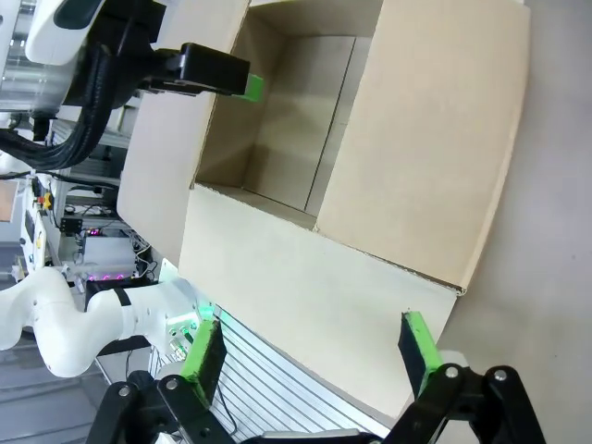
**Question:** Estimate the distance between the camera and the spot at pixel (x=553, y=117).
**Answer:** 25.4 cm.

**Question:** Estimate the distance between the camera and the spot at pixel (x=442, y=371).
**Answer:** 9.1 cm.

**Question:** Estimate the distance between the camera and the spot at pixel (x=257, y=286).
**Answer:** 34.5 cm.

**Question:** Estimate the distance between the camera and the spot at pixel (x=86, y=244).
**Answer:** 180.8 cm.

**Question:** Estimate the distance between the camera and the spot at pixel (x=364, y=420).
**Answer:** 50.6 cm.

